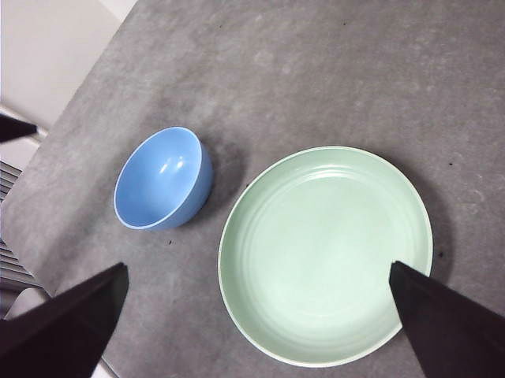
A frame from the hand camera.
Operator: lateral offset of the bowl near (162, 179) from the gripper fingers? No need to be exact. Don't use digits.
Robot: left thirteen centimetres
Operator: left or right for the plate near (325, 253)
Robot: right
Operator: How far must the end effector move forward until its tips are level with the plate near (325, 253)? No need to be exact. Don't use digits.
Robot: eighteen centimetres
